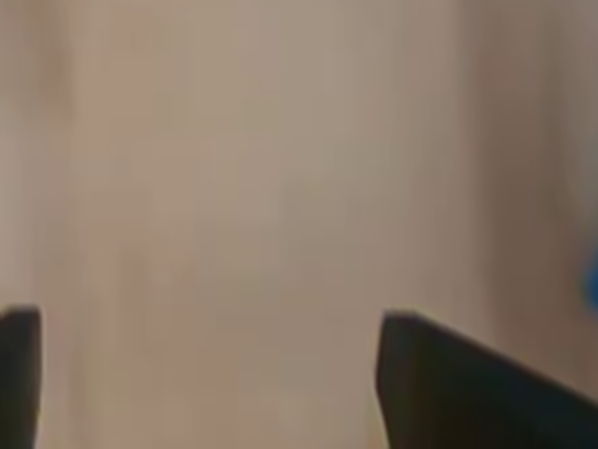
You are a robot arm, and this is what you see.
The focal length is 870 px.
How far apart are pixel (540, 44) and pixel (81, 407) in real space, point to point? It's about 16.2 centimetres.
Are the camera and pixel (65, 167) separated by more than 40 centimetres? No
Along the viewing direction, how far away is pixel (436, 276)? It's roughly 24.9 centimetres from the lens.
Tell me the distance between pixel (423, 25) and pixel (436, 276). Approximately 7.0 centimetres.
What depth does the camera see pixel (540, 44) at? The depth is 25.7 centimetres.
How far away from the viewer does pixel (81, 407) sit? Roughly 22.7 centimetres from the viewpoint.
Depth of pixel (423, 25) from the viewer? Pixel (423, 25) sits about 25.0 centimetres away.
